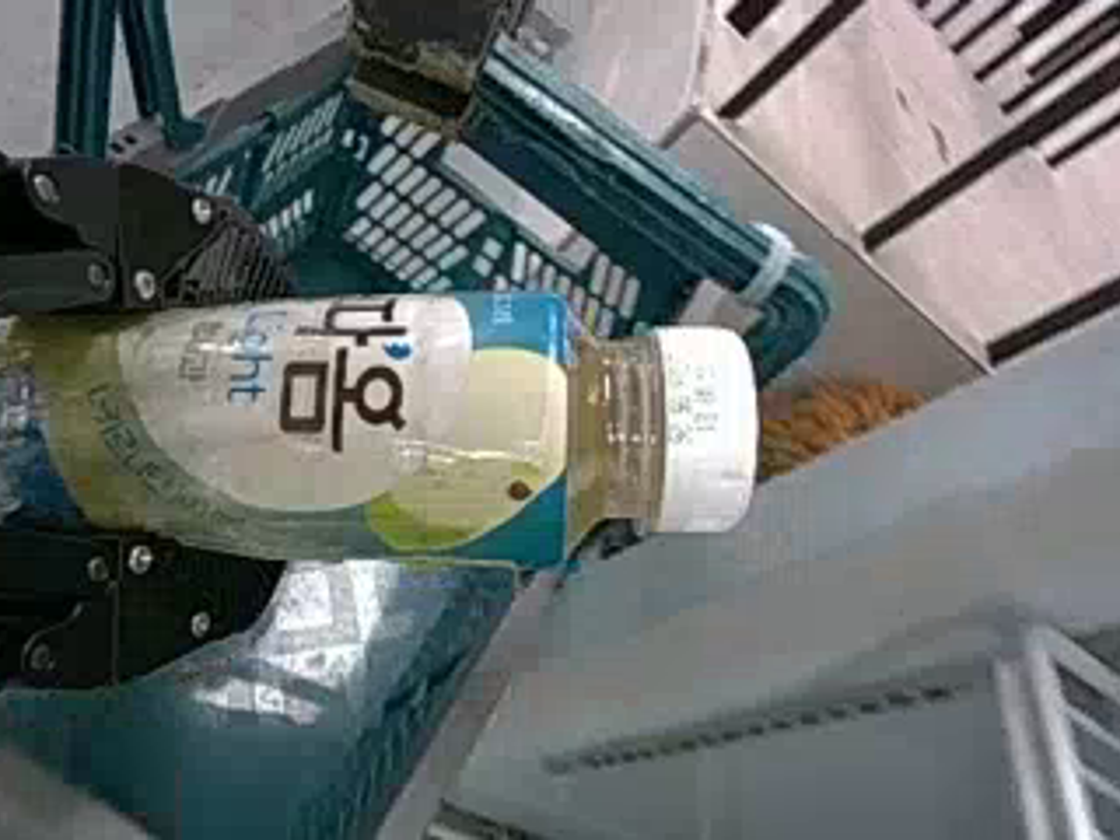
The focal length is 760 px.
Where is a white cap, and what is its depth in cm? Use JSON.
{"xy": [712, 428], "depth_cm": 13.6}
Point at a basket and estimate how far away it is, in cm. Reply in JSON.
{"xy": [642, 222], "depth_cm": 16.9}
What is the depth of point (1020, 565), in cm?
21.8
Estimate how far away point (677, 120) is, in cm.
87.3
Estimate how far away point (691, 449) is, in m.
0.14
